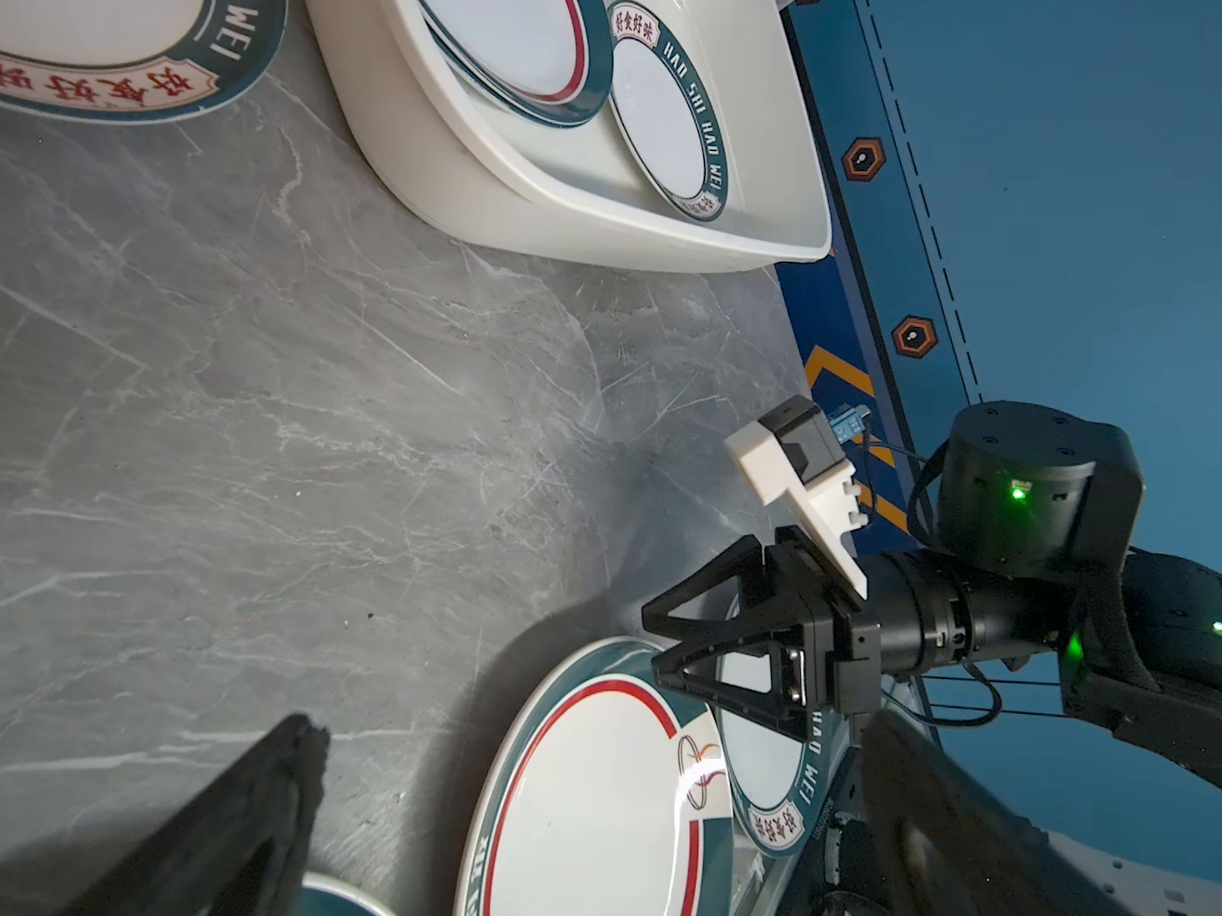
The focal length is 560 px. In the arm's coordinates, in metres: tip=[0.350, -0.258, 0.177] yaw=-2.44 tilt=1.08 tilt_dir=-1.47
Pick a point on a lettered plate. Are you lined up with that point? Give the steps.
Lettered plate: at (71, 26)
Going straight down, the gripper lands at: (253, 695)
Offset right in the image ~ -0.099 m
Offset up in the image ~ 0.207 m
Image right, in the arm's axes = (cos(yaw), sin(yaw)) = (cos(-2.44), sin(-2.44)) = (-0.764, -0.645)
Image up, in the arm's axes = (-sin(yaw), cos(yaw)) = (0.645, -0.764)
Move = offset right * image right + offset up * image up = -0.099 * (-0.764, -0.645) + 0.207 * (0.645, -0.764) = (0.209, -0.094) m
Target = tip + move = (0.350, -0.258) + (0.209, -0.094) = (0.559, -0.352) m
Distance to move = sqrt(0.209**2 + (-0.094)**2) = 0.229 m
Lined up (within 0.02 m)? 0.229 >= 0.02, so no
